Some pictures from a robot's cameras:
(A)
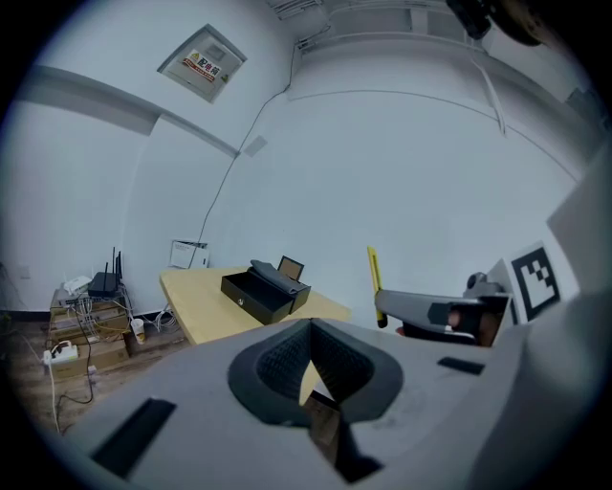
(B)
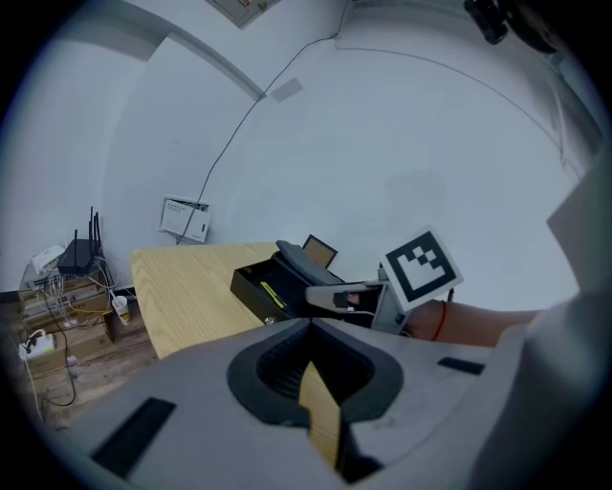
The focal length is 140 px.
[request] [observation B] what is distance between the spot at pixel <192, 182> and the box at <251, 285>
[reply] roughly 826 millimeters
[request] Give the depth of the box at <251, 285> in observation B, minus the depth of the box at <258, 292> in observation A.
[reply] -281 millimeters
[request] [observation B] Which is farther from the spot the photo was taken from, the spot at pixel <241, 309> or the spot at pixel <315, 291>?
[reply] the spot at pixel <241, 309>
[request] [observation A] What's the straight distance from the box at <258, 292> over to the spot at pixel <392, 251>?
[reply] roughly 612 millimeters
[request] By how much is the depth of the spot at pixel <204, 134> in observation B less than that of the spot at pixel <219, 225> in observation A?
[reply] 561 millimeters
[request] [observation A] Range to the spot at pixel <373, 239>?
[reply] roughly 655 millimeters
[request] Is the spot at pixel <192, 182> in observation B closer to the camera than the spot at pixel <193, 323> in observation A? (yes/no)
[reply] no
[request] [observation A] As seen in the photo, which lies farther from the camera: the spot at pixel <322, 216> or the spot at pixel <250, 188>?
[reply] the spot at pixel <250, 188>
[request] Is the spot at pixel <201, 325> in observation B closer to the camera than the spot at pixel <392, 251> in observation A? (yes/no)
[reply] yes
